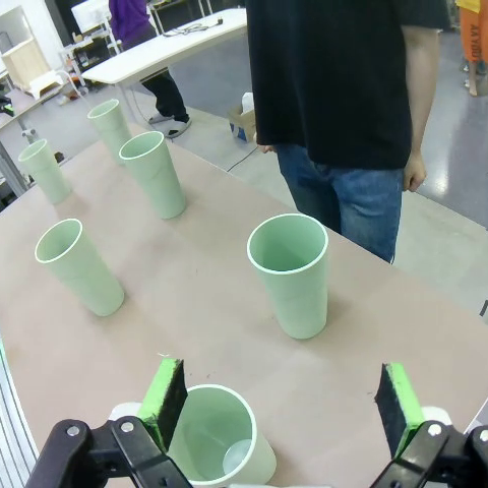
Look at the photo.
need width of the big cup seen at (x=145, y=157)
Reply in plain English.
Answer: The real-world width of the big cup seen at (x=145, y=157) is close to 0.07 m.
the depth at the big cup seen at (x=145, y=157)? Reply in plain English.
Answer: The big cup seen at (x=145, y=157) sits 0.60 m from the camera.
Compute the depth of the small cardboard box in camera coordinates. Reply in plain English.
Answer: Relative to the camera, the small cardboard box sits at a depth of 2.35 m.
